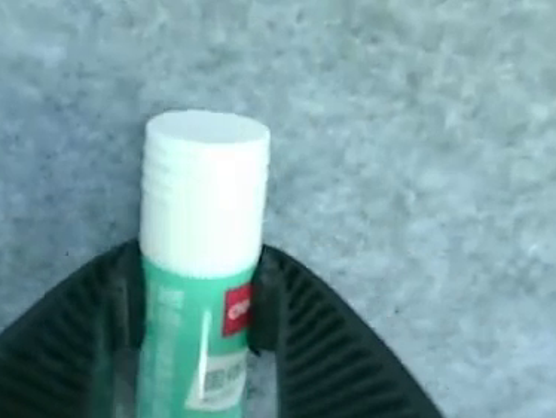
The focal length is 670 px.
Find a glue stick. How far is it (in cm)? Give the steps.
Position in the image: (204, 228)
Opposite edges: (145, 300), (249, 305)
Apparent span = √((249 - 145)² + (305 - 300)²) = 104 px
Physical span ≈ 1.7 cm
Distance from the camera = focal length × physical span / apparent span = 670 × 1.7 / 104 = 11.0 cm
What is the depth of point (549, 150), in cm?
11.5
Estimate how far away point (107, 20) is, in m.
0.110
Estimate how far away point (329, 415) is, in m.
0.086
